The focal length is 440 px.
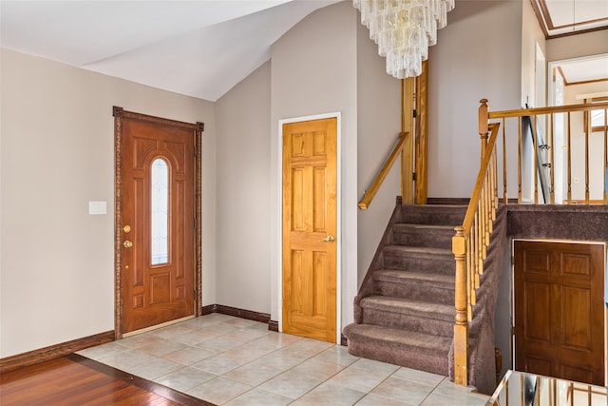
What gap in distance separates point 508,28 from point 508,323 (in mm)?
3183

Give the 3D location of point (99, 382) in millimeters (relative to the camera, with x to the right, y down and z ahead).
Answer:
(-1576, 1382, 3406)

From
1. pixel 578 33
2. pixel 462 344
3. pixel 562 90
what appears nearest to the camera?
pixel 462 344

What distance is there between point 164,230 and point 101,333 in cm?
123

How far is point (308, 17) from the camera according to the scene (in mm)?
4523

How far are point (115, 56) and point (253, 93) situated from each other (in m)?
1.62

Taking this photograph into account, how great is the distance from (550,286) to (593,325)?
1.73 ft

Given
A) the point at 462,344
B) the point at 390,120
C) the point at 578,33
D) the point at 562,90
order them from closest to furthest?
1. the point at 462,344
2. the point at 390,120
3. the point at 578,33
4. the point at 562,90

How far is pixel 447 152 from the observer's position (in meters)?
5.31

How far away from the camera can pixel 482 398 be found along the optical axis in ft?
10.1

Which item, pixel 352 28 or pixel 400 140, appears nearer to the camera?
pixel 352 28

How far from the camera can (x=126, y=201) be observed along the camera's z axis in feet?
14.9

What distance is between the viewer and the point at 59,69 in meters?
4.01

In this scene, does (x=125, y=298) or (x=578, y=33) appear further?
(x=578, y=33)

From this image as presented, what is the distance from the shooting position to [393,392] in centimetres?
321

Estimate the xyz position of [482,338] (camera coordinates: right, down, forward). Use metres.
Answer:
(1.39, 1.06, 3.44)

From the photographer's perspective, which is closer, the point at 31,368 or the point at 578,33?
the point at 31,368

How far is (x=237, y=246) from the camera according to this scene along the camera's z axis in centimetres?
539

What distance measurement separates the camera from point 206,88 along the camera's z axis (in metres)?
5.24

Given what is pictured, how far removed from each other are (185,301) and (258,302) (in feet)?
2.84

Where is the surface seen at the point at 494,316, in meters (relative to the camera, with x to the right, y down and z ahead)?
(1.78, 1.06, 4.14)

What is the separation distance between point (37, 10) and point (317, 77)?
2.42 meters

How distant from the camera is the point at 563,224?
12.7 feet
